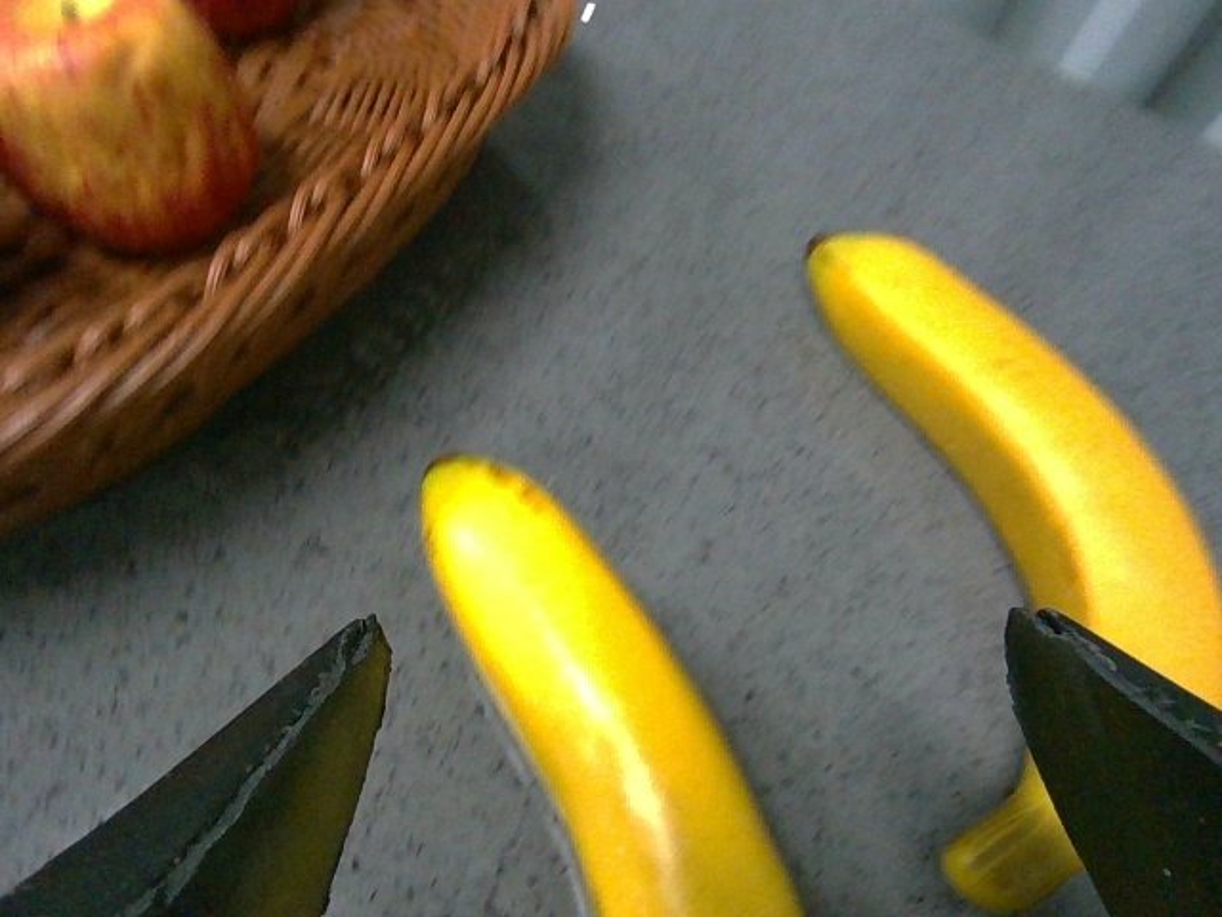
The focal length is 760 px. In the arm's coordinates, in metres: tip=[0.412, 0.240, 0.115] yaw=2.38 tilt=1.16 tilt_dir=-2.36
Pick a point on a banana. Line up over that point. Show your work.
Banana: pixel (621, 740)
Spot straight below the gripper: (628, 750)
Gap right in the image ≈ -0.001 m
Gap up in the image ≈ 0.001 m
Image right, in the arm's axes = (cos(yaw), sin(yaw)) = (cos(2.38), sin(2.38)) = (-0.724, 0.690)
Image up, in the arm's axes = (-sin(yaw), cos(yaw)) = (-0.690, -0.724)
Move = gap right × image right + gap up × image up = -0.001 × (-0.724, 0.690) + 0.001 × (-0.690, -0.724) = (0.000, -0.001) m
Goal = tip + move = (0.412, 0.240) + (0.000, -0.001) = (0.412, 0.239) m
Length of the move = √(0.000² + (-0.001)²) = 0.001 m
Lined up to begin with (within 0.02 m)? 0.001 < 0.02, so yes
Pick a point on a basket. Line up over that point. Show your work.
Basket: pixel (379, 96)
Spot straight below the gripper: (628, 750)
Gap right in the image ≈ -0.091 m
Gap up in the image ≈ 0.229 m
Image right, in the arm's axes = (cos(yaw), sin(yaw)) = (cos(2.38), sin(2.38)) = (-0.724, 0.690)
Image up, in the arm's axes = (-sin(yaw), cos(yaw)) = (-0.690, -0.724)
Move = gap right × image right + gap up × image up = -0.091 × (-0.724, 0.690) + 0.229 × (-0.690, -0.724) = (-0.092, -0.229) m
Goal = tip + move = (0.412, 0.240) + (-0.092, -0.229) = (0.320, 0.011) m
Length of the move = √((-0.092)² + (-0.229)²) = 0.247 m
Lined up to begin with (within 0.02 m)? 0.247 ≥ 0.02, so no
